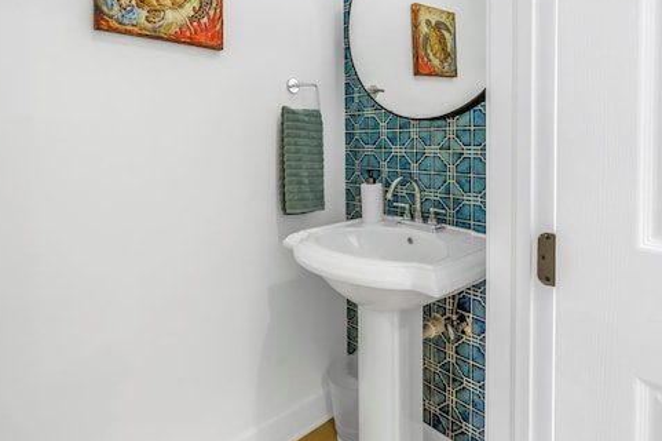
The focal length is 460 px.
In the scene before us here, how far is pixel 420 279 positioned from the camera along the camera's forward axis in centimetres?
108

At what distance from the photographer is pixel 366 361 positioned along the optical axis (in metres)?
1.40

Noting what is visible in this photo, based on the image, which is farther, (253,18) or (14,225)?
(253,18)

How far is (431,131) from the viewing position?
156 centimetres

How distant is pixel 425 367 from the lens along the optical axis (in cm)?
171

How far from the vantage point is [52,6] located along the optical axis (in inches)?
44.8

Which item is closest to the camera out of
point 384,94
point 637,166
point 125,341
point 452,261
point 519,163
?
point 637,166

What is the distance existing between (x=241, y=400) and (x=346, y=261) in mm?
798

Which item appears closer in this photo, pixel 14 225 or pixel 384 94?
pixel 14 225

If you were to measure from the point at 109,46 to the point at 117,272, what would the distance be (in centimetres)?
63

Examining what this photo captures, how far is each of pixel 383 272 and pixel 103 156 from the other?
825mm

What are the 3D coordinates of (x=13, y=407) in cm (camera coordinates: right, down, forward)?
(-80, 47, 118)

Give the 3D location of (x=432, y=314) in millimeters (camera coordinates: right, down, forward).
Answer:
(352, 325, 1594)

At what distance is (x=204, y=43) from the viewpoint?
139cm

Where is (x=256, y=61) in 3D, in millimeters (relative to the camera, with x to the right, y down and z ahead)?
(-254, -546, 1558)

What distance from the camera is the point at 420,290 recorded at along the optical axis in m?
1.08

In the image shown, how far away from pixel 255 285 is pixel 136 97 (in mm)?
734

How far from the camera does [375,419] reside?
139 centimetres

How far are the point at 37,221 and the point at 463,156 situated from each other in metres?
1.23

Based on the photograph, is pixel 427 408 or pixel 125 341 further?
pixel 427 408

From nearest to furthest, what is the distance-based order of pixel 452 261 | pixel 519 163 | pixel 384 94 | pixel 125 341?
1. pixel 519 163
2. pixel 452 261
3. pixel 125 341
4. pixel 384 94

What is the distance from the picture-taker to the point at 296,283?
1780 millimetres

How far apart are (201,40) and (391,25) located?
2.19ft
